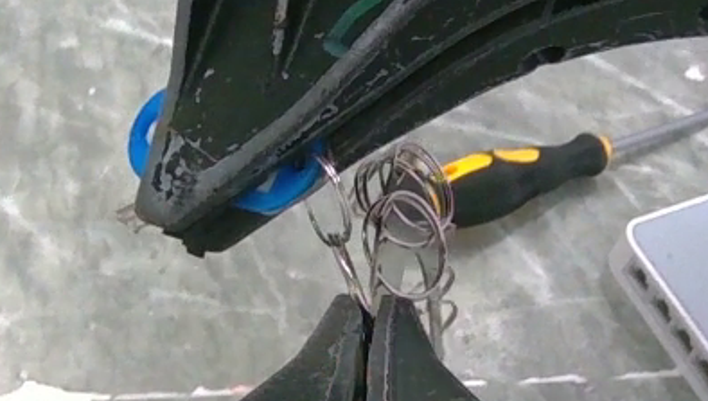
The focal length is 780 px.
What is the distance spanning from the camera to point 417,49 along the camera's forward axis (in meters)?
0.13

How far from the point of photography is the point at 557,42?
5.55 inches

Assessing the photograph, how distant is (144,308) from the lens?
0.30 meters

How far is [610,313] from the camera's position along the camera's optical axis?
321 mm

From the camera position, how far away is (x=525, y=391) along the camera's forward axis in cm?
29.4

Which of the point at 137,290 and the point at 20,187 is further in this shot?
the point at 20,187

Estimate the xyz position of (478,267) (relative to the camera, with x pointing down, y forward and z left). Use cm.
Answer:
(2.8, 32.8, -5.3)

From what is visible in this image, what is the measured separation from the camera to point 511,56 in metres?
0.14

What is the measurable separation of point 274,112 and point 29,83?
0.26 metres

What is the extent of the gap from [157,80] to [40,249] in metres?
0.10

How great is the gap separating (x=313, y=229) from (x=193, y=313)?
62 millimetres

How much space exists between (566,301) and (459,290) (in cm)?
4.6

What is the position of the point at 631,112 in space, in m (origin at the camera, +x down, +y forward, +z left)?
(-0.046, 0.401, -0.146)

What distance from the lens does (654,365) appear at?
0.31 meters

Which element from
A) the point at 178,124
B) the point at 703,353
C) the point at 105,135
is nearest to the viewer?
the point at 178,124

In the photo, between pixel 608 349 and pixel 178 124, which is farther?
pixel 608 349

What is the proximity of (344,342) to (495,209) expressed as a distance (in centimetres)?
21.7

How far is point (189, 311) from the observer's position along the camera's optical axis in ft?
0.98

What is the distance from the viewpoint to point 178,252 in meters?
0.32

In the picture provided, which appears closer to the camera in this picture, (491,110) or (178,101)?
(178,101)

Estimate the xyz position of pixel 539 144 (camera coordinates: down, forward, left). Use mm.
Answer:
(-27, 377, -91)

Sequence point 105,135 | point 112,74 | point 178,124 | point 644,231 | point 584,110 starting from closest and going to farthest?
point 178,124
point 644,231
point 105,135
point 112,74
point 584,110

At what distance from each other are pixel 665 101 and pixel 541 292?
0.504 ft
